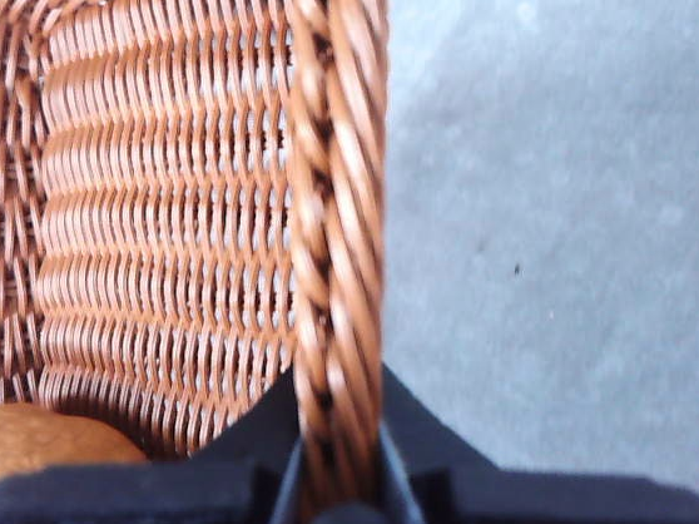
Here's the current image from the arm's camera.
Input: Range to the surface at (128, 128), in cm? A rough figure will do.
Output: 20 cm.
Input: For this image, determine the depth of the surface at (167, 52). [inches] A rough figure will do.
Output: 7 in.
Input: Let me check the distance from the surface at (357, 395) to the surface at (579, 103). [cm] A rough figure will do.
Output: 31 cm.
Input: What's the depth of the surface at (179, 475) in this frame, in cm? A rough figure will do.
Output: 6 cm.
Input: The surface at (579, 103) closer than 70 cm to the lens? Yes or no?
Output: Yes.
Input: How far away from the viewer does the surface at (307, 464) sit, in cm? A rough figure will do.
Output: 9 cm.
